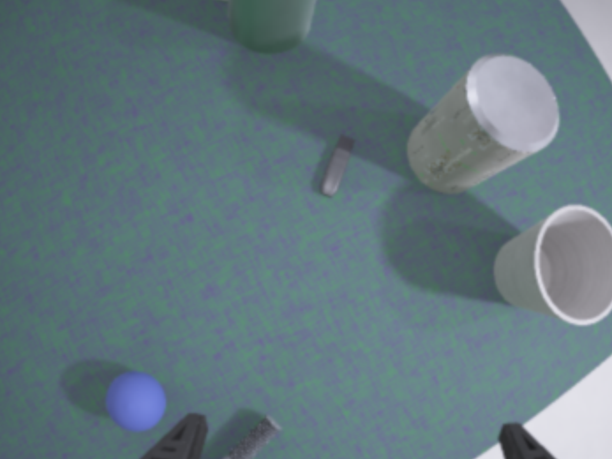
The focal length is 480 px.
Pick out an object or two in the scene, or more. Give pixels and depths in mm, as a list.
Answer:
- USB stick [335, 166]: 363 mm
- ball [136, 401]: 286 mm
- cup [565, 267]: 358 mm
- can [484, 124]: 261 mm

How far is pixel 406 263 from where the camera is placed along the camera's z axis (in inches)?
14.36

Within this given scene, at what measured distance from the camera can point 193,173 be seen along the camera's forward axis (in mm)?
358

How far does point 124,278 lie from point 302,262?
0.134 m

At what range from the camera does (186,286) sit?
1.126 ft

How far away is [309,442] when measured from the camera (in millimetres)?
334

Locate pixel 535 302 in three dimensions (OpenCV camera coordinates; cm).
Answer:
(16.2, 4.8, 30.9)

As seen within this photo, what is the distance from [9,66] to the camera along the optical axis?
35.6 centimetres

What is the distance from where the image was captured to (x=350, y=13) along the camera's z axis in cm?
39.7

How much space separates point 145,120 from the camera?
361 mm

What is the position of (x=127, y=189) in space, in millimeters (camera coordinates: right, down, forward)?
(-135, -33, 350)

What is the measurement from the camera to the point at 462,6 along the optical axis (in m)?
0.414
